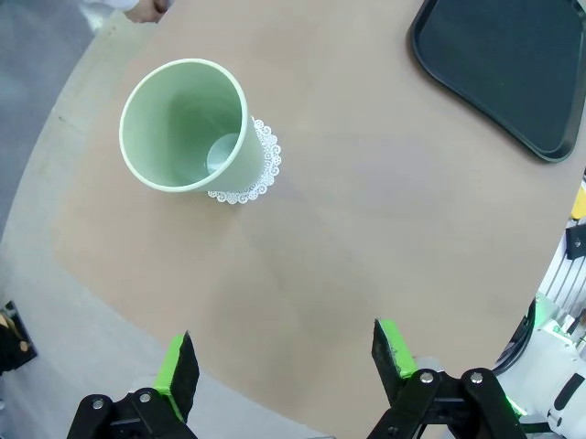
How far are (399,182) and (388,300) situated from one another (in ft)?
0.43

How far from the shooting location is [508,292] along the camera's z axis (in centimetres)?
34.0

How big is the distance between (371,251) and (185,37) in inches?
13.50

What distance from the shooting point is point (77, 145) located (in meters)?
1.24

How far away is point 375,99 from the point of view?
0.35 meters

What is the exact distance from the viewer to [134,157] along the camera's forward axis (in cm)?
20.5

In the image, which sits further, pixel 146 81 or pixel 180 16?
pixel 180 16

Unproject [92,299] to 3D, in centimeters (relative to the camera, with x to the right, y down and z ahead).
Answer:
(-83.9, 31.4, 124.1)

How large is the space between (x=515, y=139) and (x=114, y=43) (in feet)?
5.20

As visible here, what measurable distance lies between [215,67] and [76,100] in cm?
147.8

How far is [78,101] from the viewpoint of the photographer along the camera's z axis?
1239 millimetres

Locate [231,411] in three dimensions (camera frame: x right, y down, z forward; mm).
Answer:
(-227, 755, 1203)

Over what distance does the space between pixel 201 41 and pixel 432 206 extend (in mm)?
338

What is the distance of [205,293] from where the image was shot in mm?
355

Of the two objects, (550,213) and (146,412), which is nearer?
(146,412)

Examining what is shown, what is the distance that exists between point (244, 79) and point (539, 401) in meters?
0.63

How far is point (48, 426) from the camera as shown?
49.70 inches

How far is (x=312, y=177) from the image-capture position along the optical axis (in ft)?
1.15

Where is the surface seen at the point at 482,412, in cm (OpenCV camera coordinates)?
(5.6, 5.3, 7.3)

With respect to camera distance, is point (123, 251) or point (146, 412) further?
point (123, 251)

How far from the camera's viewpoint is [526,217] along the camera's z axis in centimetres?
34.0

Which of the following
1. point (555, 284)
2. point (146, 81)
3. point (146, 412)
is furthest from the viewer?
point (555, 284)

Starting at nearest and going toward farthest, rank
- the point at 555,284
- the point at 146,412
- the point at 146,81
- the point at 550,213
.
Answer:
the point at 146,412 → the point at 146,81 → the point at 550,213 → the point at 555,284
